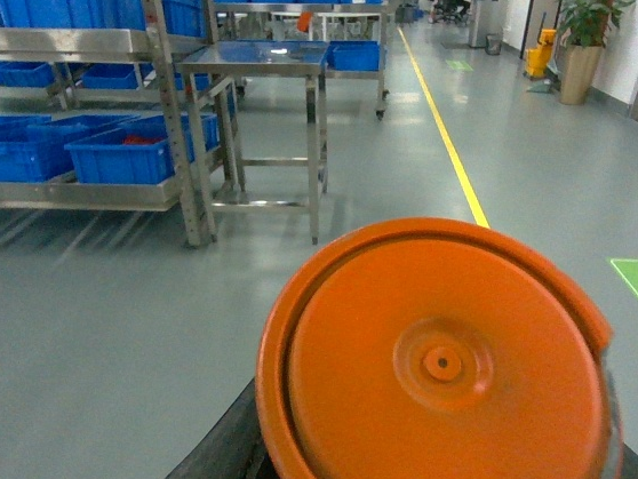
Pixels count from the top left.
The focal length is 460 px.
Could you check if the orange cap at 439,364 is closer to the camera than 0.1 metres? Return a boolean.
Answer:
True
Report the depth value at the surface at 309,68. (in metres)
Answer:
In camera coordinates, the surface at 309,68 has a depth of 1.713 metres.
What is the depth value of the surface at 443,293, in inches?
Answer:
From where the picture was taken, the surface at 443,293 is about 2.6 inches away.
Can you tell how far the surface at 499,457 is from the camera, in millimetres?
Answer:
Measured from the camera, the surface at 499,457 is 62 millimetres away.
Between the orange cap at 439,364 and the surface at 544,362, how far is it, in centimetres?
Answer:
The distance of the surface at 544,362 from the orange cap at 439,364 is about 1.5 centimetres.
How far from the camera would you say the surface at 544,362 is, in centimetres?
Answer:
The z-distance from the camera to the surface at 544,362 is 6.4 centimetres.
